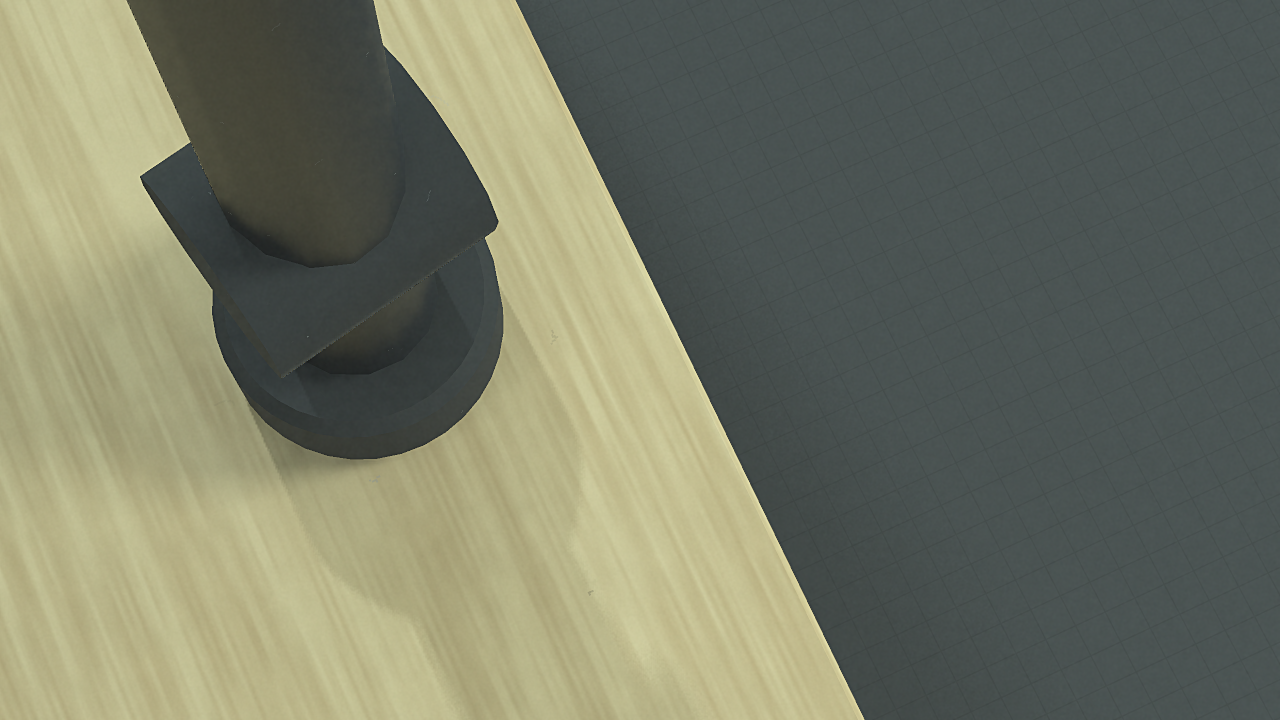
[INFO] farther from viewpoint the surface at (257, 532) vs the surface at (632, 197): The surface at (632, 197)
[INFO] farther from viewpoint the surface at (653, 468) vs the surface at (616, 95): The surface at (616, 95)
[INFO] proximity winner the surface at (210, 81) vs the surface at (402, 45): The surface at (210, 81)
